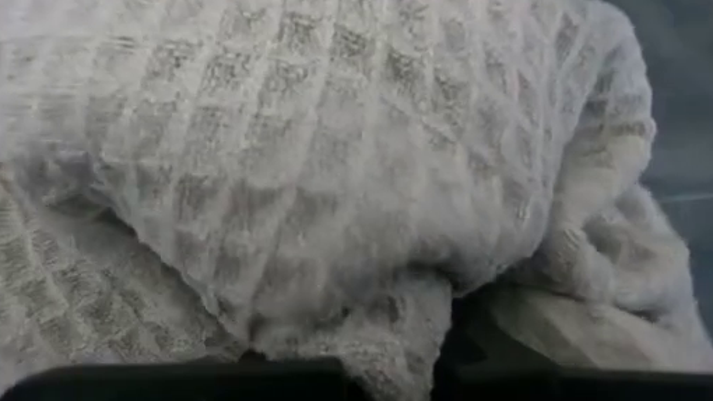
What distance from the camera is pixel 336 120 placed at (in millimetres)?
61

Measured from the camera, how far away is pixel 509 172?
6.7 cm

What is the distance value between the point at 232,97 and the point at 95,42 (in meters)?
0.02

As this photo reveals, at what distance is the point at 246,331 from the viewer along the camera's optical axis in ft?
0.21

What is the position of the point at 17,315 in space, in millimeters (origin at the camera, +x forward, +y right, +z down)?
(73, -57, 19)

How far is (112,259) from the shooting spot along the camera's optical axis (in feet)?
0.24

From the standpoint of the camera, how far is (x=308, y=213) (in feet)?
0.20

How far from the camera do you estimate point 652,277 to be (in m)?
0.09

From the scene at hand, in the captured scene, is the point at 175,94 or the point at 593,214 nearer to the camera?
the point at 175,94

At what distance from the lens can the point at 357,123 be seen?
61 millimetres

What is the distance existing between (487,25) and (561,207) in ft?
0.11

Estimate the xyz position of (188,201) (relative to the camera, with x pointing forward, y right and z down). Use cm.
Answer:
(6.0, -2.3, 0.0)

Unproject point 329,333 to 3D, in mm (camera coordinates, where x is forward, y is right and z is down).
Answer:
(64, -4, 19)

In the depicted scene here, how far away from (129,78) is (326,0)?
29 millimetres

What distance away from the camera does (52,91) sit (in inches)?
2.35

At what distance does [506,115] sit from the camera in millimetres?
67

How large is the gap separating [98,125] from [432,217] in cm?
4.7

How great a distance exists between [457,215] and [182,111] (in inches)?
1.58
